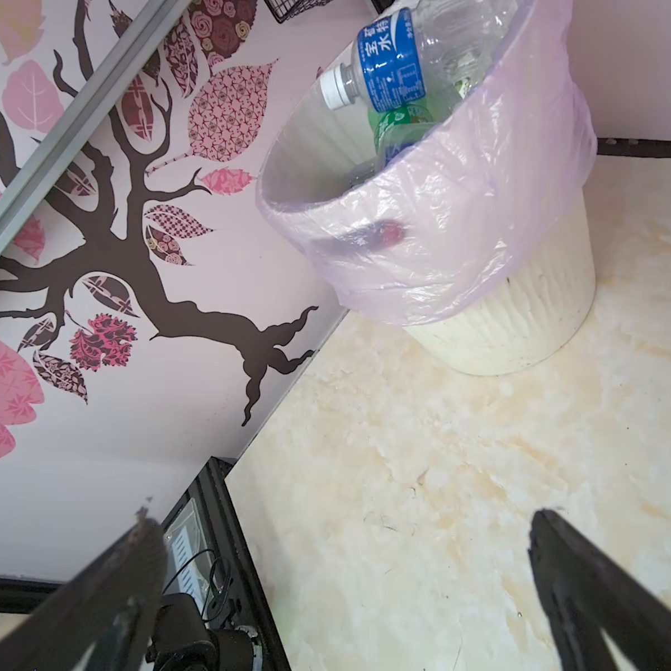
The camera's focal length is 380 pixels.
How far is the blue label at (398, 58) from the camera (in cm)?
34.1
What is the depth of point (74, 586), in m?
0.071
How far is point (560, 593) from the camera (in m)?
0.083
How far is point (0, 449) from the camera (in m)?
0.527
